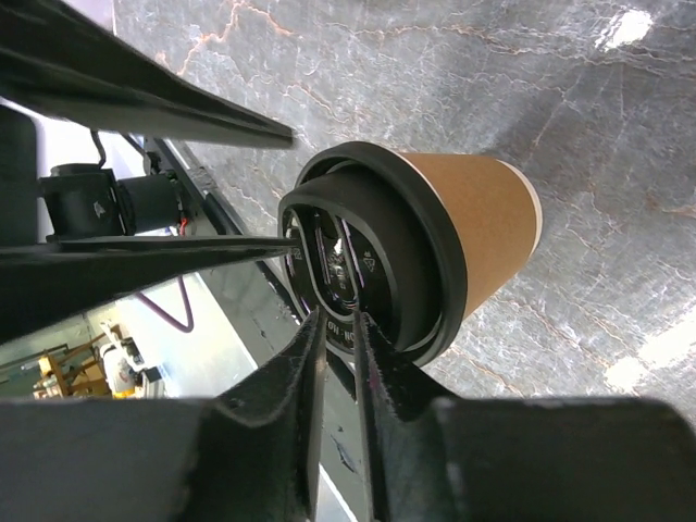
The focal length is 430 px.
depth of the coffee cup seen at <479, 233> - 14 centimetres
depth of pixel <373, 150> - 14 centimetres
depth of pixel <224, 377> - 57 centimetres
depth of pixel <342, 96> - 28 centimetres
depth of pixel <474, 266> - 14 centimetres
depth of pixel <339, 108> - 28 centimetres
